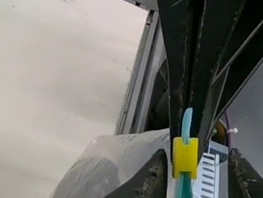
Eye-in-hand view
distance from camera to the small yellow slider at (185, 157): 13.1 cm
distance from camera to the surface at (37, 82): 51.3 cm
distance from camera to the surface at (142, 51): 62.3 cm
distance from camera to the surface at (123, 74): 57.6 cm
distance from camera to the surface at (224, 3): 12.9 cm
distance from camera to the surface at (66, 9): 62.1 cm
